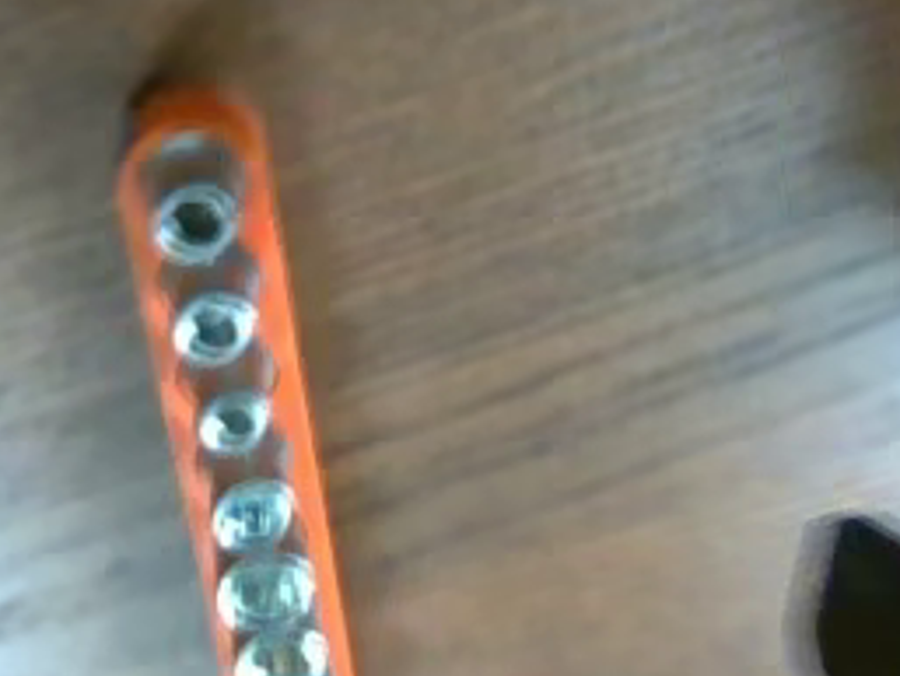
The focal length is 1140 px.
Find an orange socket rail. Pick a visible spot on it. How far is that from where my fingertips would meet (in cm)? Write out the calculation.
Where the fingertips would meet: pixel (320, 579), depth ≈ 9.5 cm
Orange socket rail: pixel (201, 222), depth ≈ 11.8 cm
Forward = object depth − fingertip depth = 11.8 − 9.5 = 2.3 cm
Right of the fingertips ≈ -1.3 cm
Down from the fingertips ≈ -2.9 cm
Distance = √(forward² + right² + down²) = √(2.3² + (-1.3)² + (-2.9)²) = 3.9 cm
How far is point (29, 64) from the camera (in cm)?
12.6
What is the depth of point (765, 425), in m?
0.158
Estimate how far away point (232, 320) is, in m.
0.123
